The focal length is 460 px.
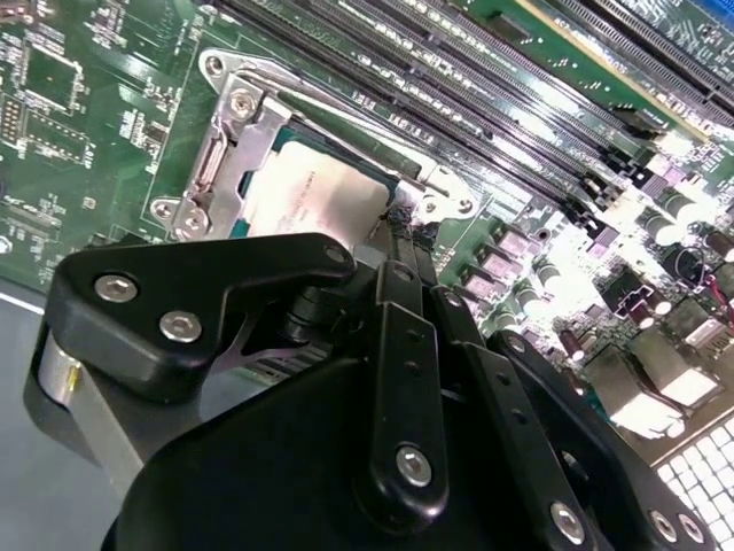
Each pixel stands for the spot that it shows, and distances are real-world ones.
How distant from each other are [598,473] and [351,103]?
119 mm

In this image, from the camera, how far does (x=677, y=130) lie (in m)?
0.124

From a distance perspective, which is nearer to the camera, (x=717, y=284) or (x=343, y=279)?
(x=343, y=279)

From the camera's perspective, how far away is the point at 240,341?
9.7 cm

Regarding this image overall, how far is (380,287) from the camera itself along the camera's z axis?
11.1 centimetres

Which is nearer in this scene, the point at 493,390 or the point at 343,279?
the point at 493,390

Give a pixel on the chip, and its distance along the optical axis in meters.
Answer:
[315,196], 0.153 meters

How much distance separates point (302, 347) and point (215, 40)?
0.097 m

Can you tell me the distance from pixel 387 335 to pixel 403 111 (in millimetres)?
85

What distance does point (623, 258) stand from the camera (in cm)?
17.2

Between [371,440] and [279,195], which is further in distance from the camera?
[279,195]

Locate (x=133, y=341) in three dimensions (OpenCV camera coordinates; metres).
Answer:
(-0.034, 0.010, 0.066)

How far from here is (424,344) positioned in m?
0.091

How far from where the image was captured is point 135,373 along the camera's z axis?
67 millimetres

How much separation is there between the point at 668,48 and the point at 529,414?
11.1 centimetres

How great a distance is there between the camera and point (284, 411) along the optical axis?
7.0cm

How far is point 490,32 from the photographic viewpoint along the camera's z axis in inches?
5.17

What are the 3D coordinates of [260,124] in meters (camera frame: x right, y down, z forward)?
(-0.033, -0.047, 0.143)
